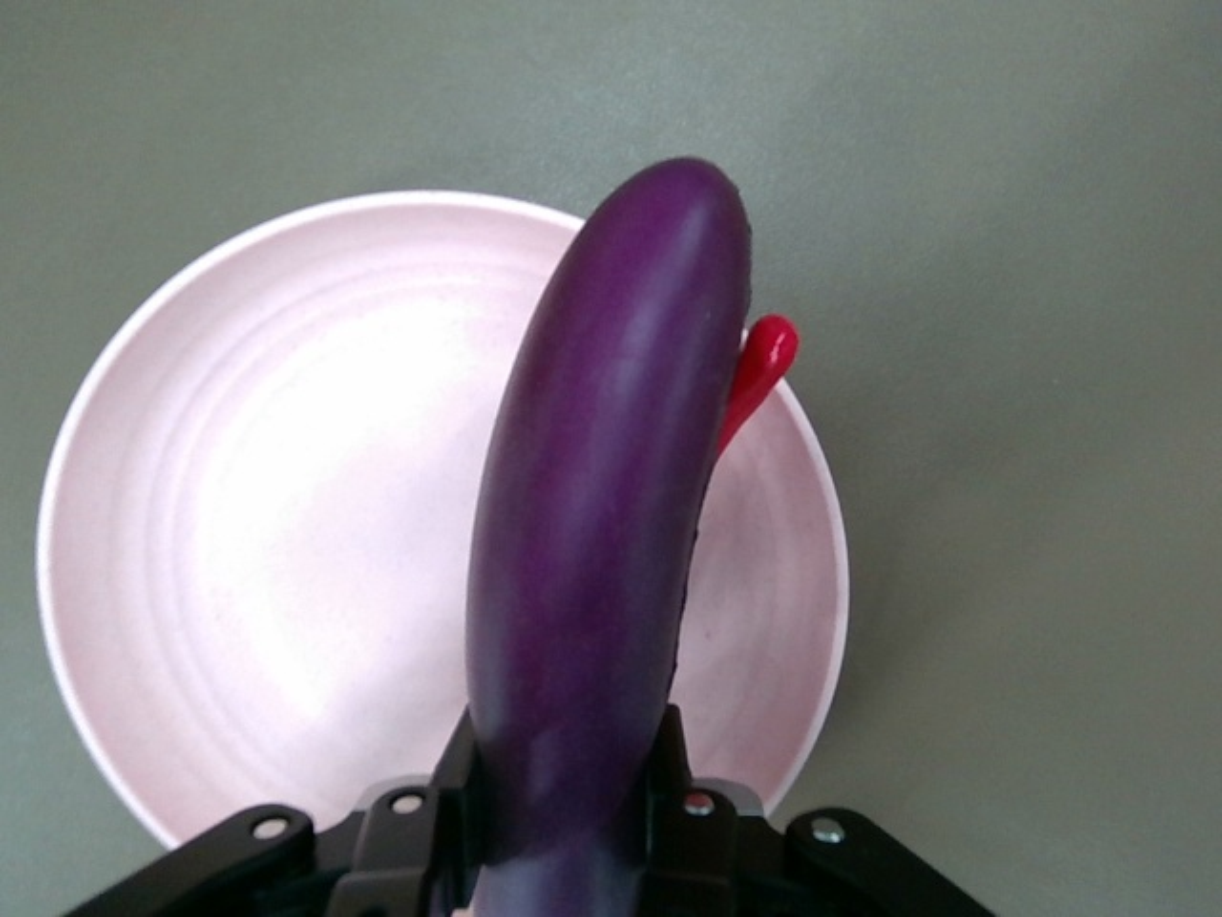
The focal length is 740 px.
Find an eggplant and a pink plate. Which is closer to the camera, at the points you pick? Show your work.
Eggplant: at (613, 409), depth: about 10.5 cm
Pink plate: at (270, 457), depth: about 19.5 cm
Comparison: 10.5 < 19.5
Answer: eggplant
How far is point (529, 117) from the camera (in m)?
0.184
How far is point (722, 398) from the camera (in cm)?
11.4
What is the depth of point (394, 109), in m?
0.184
